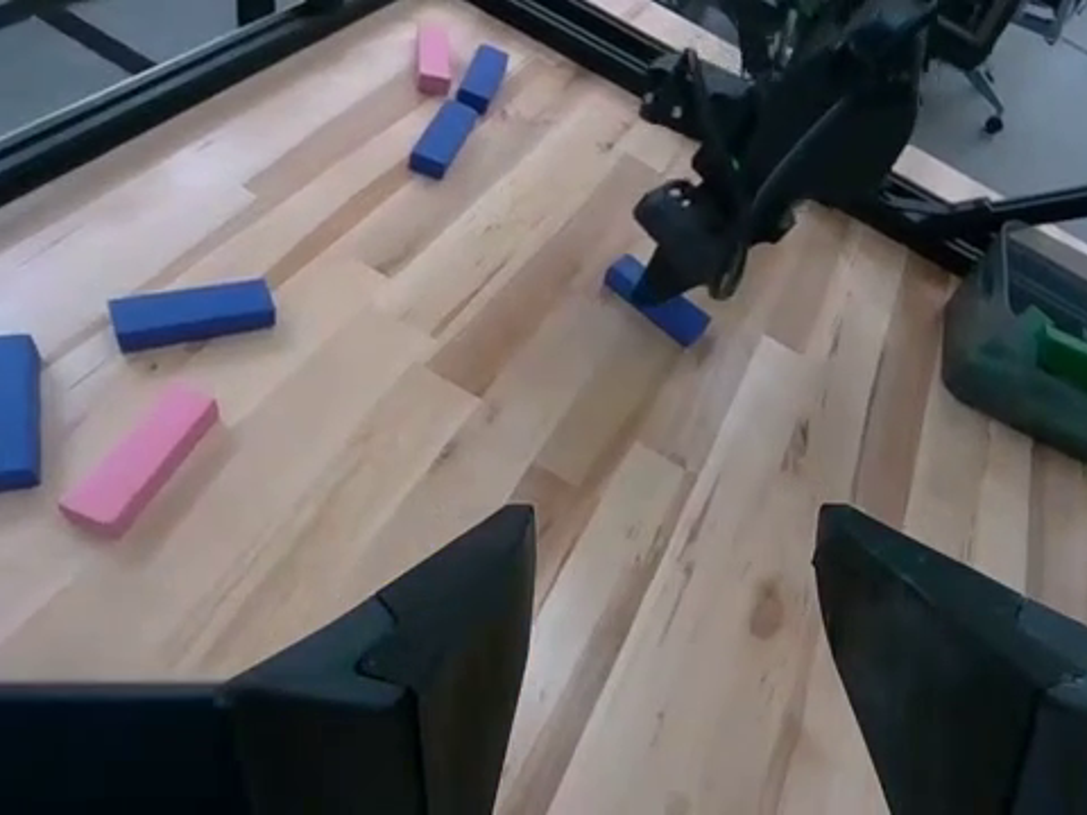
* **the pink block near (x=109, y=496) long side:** 0.076 meters.
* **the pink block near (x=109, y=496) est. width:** 0.025 meters.
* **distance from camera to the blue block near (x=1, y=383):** 0.326 meters.
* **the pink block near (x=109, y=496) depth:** 0.315 meters.
